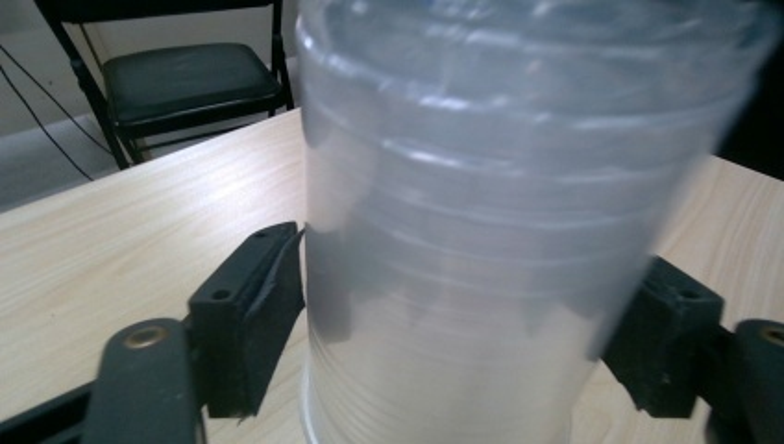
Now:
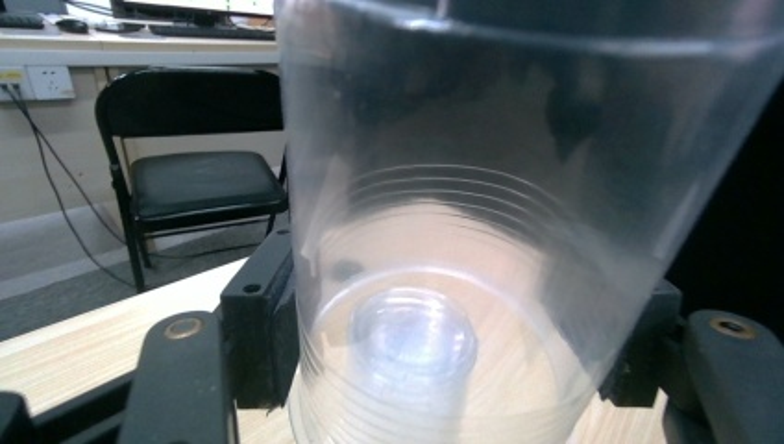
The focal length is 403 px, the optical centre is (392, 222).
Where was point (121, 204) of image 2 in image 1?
[95, 109]
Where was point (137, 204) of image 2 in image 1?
[115, 108]
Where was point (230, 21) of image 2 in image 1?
out of view
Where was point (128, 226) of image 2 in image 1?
[109, 134]
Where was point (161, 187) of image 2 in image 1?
[139, 88]
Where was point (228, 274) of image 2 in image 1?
[201, 155]
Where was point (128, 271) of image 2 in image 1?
hidden
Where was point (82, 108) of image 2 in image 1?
out of view
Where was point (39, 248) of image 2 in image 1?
[30, 170]
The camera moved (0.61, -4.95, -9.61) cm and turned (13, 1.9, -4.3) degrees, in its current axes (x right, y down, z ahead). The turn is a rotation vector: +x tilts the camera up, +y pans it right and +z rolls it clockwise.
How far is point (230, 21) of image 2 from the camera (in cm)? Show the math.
Same point in image 1: out of view, so can't triangulate
Estimated depth ~ 153.5 cm
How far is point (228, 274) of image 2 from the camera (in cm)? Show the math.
Same point in image 1: (201, 155)
Lens distortion: small
With the camera's turn undone = (201, 155) rotated by (-13, -1.9, 4.3) degrees = (190, 232)
Parallax in y = 232 - 274 = -42 px
Pixels from centre = 232 - 222 = 10 px
Depth = (focal length * move down - pixels from centre * move ahead) / parallax = (403 * (-4.95) - 10 * (-9.61)) / (-42) = (-1994.85 - (-96.1)) / (-42) = -1898.75 / (-42) = 45.2 cm
